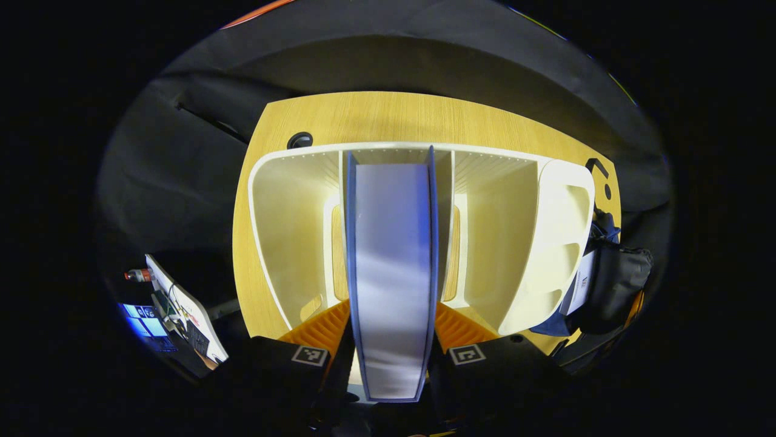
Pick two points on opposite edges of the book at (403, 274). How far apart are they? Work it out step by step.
Actual size ≈ 4.8 cm
Edges: (347, 277), (437, 273)
Apparent size = √((437 − 347)² + (277 − 273)²) = 90 px
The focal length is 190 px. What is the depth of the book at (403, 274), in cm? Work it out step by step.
Distance = focal length × actual size / apparent size = 190 × 4.8 / 90 = 10.1 cm
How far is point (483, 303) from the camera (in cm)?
21.9
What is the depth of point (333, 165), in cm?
15.2
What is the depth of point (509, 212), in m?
0.172
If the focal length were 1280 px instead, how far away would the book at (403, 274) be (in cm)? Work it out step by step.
Distance = focal length × actual size / apparent size = 1280 × 4.8 / 90 = 68.3 cm
